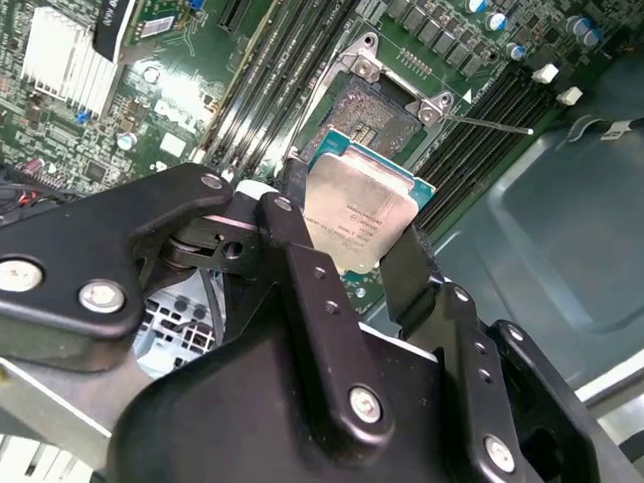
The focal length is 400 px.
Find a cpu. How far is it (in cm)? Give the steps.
Pixel: (367, 206)
Edges: (305, 180), (400, 236)
Span in the image = sqrt((400 - 305)**2 + (236 - 180)**2) = 110 px
Physical span ~ 4.2 cm
Distance = focal length * physical span / span in the image = 400 * 4.2 / 110 = 15.3 cm
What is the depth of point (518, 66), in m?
0.219
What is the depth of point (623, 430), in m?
0.294
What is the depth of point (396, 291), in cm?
14.2
